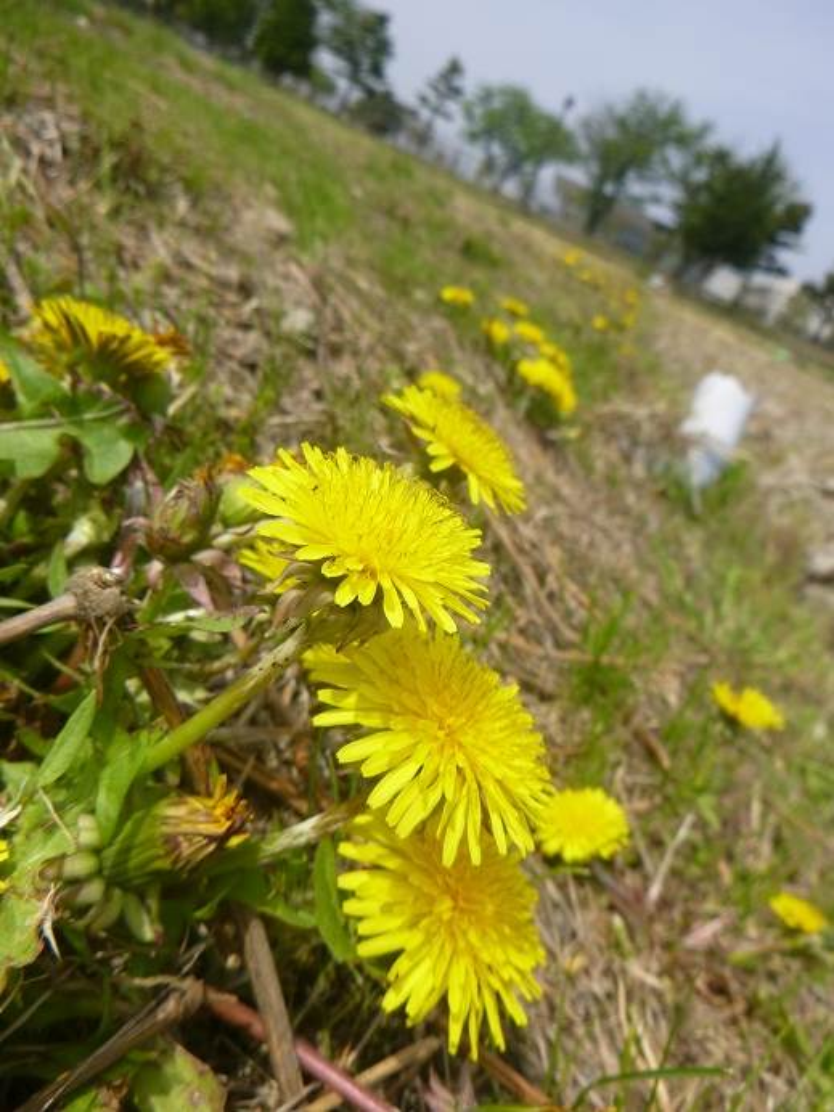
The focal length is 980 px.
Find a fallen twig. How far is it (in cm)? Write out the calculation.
Location: (270, 1003)
Endpoints: (246, 908), (293, 1098)
Span in the image = sqrt((293 - 246)**2 + (1098 - 908)**2) = 196 px
Actual span ~ 3.3 cm
Depth = focal length * actual span / span in the image = 980 * 3.3 / 196 = 16.5 cm
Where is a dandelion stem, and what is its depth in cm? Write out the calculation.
Location: (227, 699)
Endpoints: (145, 770), (306, 633)
Span in the image = sqrt((306 - 145)**2 + (770 - 633)**2) = 211 px
Actual span ~ 3.3 cm
Depth = focal length * actual span / span in the image = 980 * 3.3 / 211 = 15.3 cm
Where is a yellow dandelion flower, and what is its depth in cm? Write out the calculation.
Location: (372, 534)
Endpoints: (253, 470), (484, 598)
Span in the image = sqrt((484 - 253)**2 + (598 - 470)**2) = 264 px
Actual span ~ 4.1 cm
Depth = focal length * actual span / span in the image = 980 * 4.1 / 264 = 15.2 cm
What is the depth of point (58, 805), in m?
0.153
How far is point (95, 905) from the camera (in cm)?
14.9
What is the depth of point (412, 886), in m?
0.167
